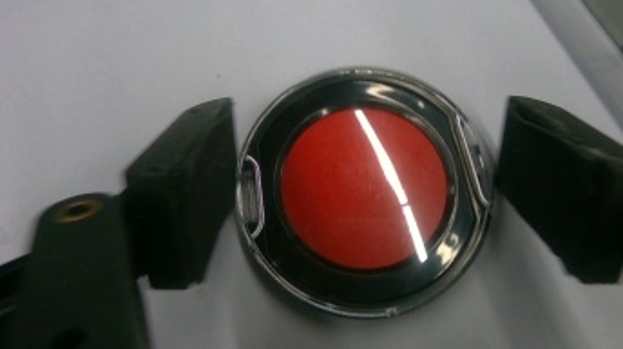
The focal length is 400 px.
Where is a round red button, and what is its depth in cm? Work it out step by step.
Position in the image: (363, 169)
Endpoints: (281, 188), (446, 188)
Span in pixels = 446 - 281 = 165 px
Real span ≈ 4.0 cm
Depth = focal length * real span / span in pixels = 400 * 4.0 / 165 = 9.7 cm
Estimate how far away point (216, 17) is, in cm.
12.4
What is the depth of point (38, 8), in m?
0.126
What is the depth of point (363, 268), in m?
0.089
